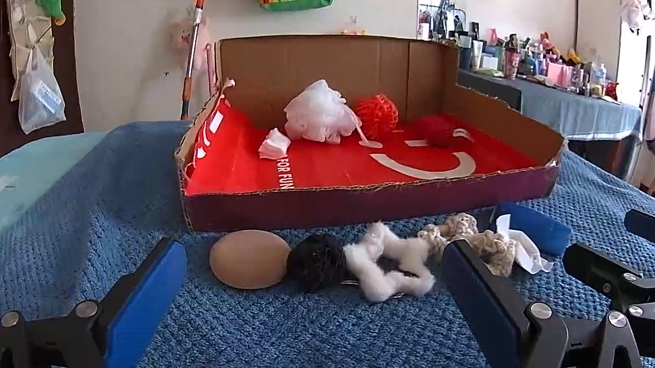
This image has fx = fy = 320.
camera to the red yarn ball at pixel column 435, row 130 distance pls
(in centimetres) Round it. about 42 centimetres
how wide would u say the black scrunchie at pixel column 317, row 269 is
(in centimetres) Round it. about 4 centimetres
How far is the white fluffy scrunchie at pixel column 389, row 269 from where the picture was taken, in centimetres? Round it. about 20 centimetres
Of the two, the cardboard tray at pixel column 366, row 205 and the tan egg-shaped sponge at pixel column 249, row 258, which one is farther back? the cardboard tray
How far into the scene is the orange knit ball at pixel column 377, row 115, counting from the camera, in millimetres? about 409 millimetres
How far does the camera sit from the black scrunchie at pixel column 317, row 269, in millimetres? about 178 millimetres
